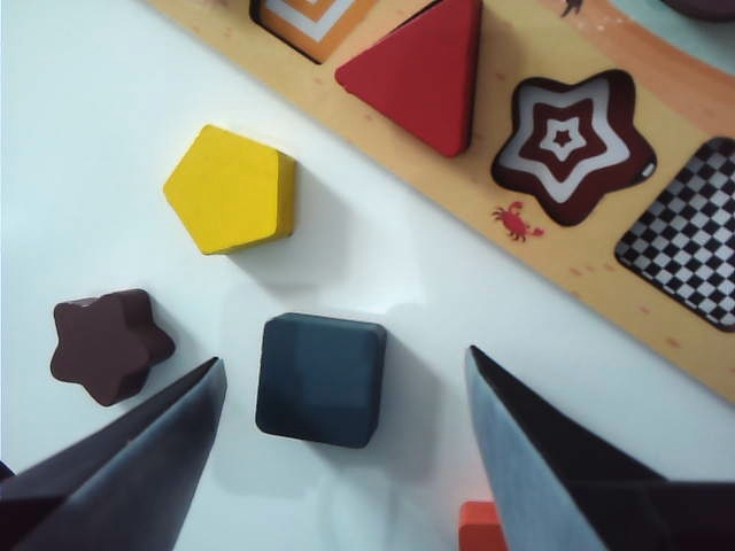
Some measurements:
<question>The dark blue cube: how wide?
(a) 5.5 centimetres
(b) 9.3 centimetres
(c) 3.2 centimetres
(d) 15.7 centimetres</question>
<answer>(c)</answer>
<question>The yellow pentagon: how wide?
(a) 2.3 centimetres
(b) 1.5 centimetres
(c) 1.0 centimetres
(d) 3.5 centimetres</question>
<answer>(d)</answer>
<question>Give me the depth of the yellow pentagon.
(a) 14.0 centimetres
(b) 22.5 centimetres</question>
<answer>(a)</answer>
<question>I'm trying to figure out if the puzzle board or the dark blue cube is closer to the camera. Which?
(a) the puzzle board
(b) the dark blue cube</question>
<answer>(a)</answer>
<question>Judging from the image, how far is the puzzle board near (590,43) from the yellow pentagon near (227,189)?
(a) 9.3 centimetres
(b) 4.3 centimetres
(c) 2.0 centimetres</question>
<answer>(a)</answer>
